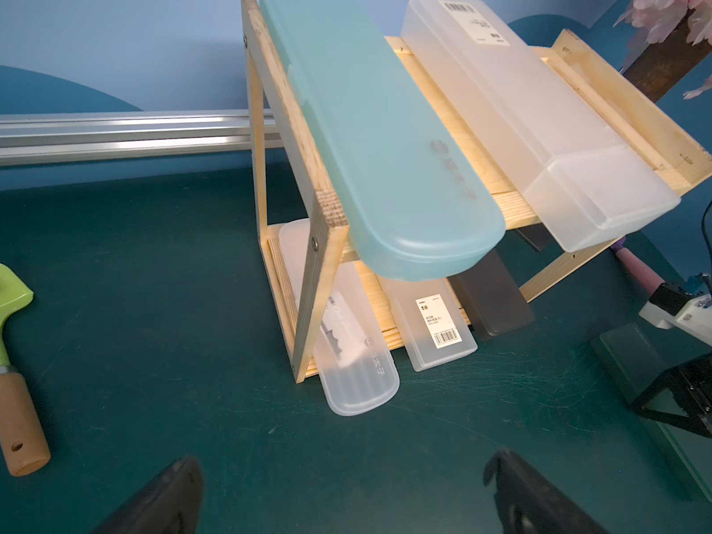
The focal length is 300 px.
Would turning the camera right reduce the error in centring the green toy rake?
No.
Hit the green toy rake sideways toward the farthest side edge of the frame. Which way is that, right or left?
Right.
